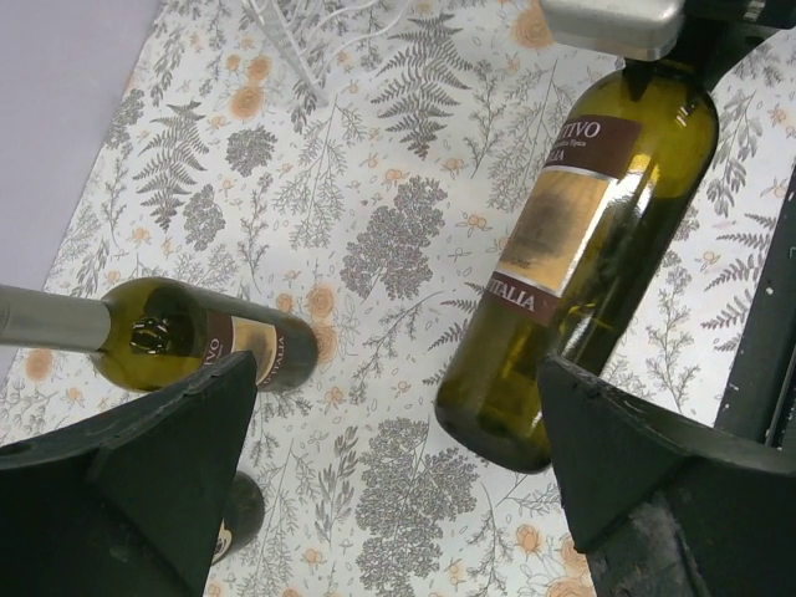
Can you tell me whether the brown label @ 592,149 or the wine bottle @ 244,510 is closer to the camera? Answer: the brown label
how far away is the wine bottle @ 244,510 from the brown label @ 592,149
(Unit: cm) No need to be exact. Answer: ~40 cm
Figure out the length of the brown label @ 592,149. (Unit: cm) No need to be exact. Answer: ~10 cm
